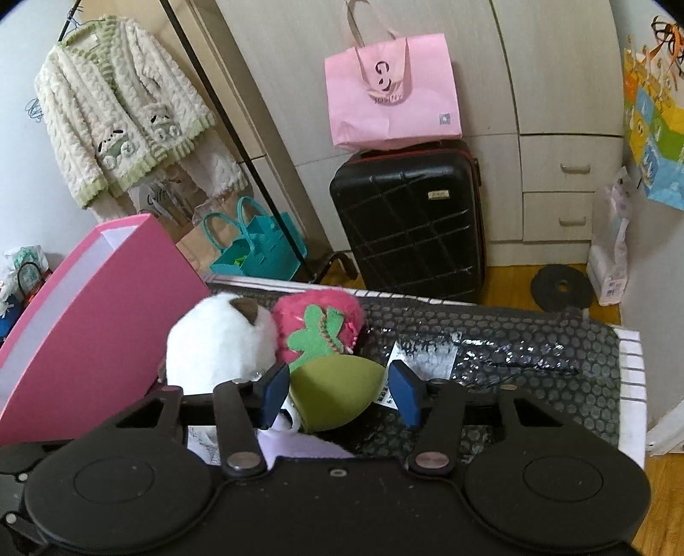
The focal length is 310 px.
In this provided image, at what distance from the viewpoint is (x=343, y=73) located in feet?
2.09

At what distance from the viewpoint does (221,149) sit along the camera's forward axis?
3.560 ft

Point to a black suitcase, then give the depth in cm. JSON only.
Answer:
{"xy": [410, 222], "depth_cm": 73.8}

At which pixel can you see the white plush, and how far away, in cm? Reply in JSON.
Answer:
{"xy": [218, 338], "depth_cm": 16.3}

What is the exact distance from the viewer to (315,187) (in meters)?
1.02

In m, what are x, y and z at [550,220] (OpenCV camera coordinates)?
(0.676, -0.240, 0.824)

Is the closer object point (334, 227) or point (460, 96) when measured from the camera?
point (460, 96)

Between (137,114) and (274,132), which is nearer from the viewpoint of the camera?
(137,114)

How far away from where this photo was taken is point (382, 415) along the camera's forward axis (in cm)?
16.7

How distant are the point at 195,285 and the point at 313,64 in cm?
74.8

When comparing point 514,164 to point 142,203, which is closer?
point 514,164

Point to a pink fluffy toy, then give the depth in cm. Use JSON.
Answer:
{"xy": [316, 320], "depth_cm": 18.9}

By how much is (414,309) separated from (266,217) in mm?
1004

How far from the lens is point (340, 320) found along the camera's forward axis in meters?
0.19

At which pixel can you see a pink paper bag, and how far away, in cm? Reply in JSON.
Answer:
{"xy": [393, 90], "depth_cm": 60.6}

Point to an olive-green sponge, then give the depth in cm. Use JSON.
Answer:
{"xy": [333, 393], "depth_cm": 15.6}

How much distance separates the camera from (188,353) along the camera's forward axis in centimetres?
16.3

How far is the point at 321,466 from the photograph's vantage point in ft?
0.18

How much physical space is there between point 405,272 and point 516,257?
456 mm

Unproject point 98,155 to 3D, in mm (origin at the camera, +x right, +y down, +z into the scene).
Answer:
(-732, -435, 703)

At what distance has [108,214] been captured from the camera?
81.9 centimetres

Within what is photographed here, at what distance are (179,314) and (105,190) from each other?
2.751 ft
